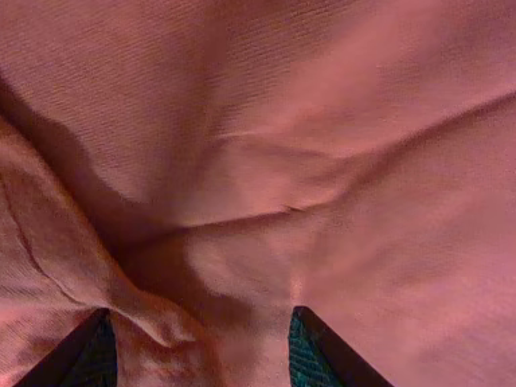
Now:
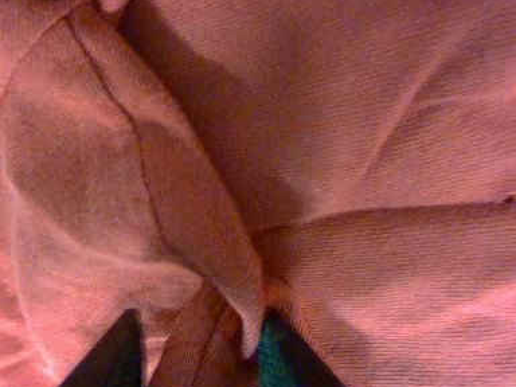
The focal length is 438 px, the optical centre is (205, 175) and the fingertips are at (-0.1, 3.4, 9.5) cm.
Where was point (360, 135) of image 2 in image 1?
[173, 166]
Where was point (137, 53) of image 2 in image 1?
out of view
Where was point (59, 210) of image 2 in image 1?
out of view
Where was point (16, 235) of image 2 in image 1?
out of view
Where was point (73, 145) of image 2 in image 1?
out of view
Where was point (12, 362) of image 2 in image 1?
out of view
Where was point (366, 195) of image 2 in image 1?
[188, 215]
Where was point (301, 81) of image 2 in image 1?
[125, 124]
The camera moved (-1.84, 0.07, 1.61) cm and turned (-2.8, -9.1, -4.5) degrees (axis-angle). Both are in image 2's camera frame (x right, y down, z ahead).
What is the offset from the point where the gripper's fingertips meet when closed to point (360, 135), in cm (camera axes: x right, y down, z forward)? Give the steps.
Same point in image 1: (173, 166)
Lens distortion: small
With the camera's turn undone = (173, 166) rotated by (2.8, 9.1, 4.5) degrees = (244, 145)
Shift in x = 244 - 360 = -116 px
Pixels from centre = 244 - 205 = 39 px
Depth = (focal length · move right - pixels from centre · move ahead) / shift = (438 · (-1.84) - 39 · 1.61) / (-116) = (-805.92 - 62.79) / (-116) = -868.71 / (-116) = 7.5 cm
Right of the camera = (x - centre x) · depth / focal length = (360 - 205) · 7.5 / 438 = 2.7 cm
Down from the camera = (y - centre y) · depth / focal length = (135 - 175) · 7.5 / 438 = -0.7 cm
From the fingertips = (right, down, depth) - fingertips = (2.7, -0.7, 7.5) - (-0.1, 3.4, 9.5) = (2.8, -4.1, -2.0) cm
Would the fingertips close on that exact spot? no
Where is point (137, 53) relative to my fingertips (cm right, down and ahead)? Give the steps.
Same point in image 1: out of view, so can't triangulate
Depth ≈ 8.9 cm
Right of the camera = (x - centre x) · depth / focal length = (137 - 205) · 8.9 / 438 = -1.4 cm
Down from the camera = (y - centre y) · depth / focal length = (53 - 175) · 8.9 / 438 = -2.5 cm
From the fingertips = (right, down, depth) - fingertips = (-1.4, -2.5, 8.9) - (-0.1, 3.4, 9.5) = (-1.3, -5.9, -0.6) cm
Would the fingertips close on that exact spot? no
